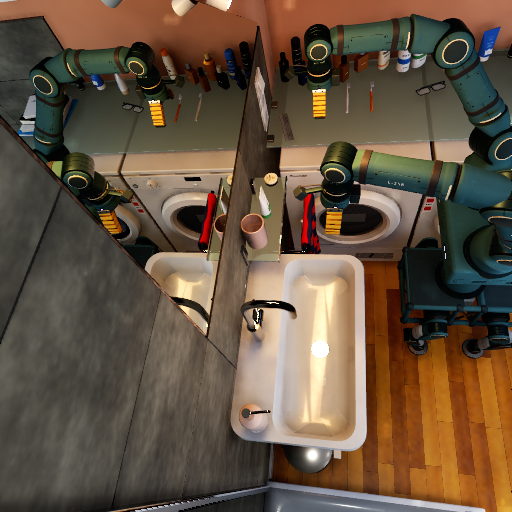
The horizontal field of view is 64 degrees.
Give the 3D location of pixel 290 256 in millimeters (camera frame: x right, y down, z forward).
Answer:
(120, 2, 1423)

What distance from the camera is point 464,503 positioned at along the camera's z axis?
1.742 meters

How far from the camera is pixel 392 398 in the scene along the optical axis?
78.04 inches

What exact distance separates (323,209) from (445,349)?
958mm

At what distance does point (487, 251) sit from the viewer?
1.163 m

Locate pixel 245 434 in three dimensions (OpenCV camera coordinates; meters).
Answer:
(-0.030, 0.515, 1.178)

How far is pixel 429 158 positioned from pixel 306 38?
778 mm

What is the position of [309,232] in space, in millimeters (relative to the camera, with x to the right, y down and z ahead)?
(193, -85, 1473)

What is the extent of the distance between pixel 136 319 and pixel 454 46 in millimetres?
984

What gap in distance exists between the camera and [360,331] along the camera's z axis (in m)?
1.259

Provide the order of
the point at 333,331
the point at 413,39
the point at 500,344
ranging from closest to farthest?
the point at 413,39
the point at 333,331
the point at 500,344

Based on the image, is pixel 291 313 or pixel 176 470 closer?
pixel 176 470

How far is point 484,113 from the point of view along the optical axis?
3.772ft

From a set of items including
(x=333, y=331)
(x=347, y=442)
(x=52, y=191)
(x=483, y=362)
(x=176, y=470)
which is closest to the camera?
(x=52, y=191)

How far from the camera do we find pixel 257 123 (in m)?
1.531

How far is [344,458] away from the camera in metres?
1.898

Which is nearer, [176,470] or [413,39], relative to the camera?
[176,470]

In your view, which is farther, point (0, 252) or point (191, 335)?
point (191, 335)

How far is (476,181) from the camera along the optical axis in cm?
75.2

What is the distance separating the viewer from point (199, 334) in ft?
3.044

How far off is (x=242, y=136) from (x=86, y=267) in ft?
2.957

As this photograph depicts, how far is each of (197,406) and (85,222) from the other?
569mm

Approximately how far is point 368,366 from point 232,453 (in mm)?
1054
